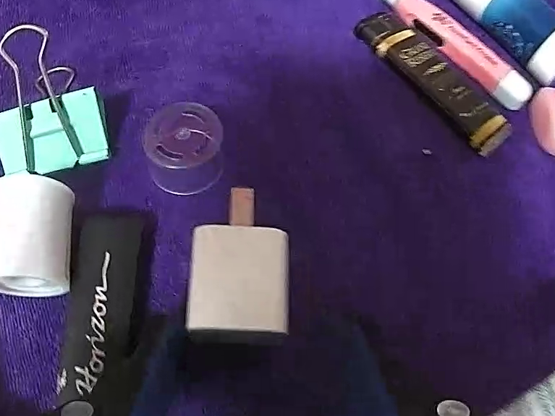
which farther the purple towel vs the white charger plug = The purple towel.
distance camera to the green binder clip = 14 centimeters.
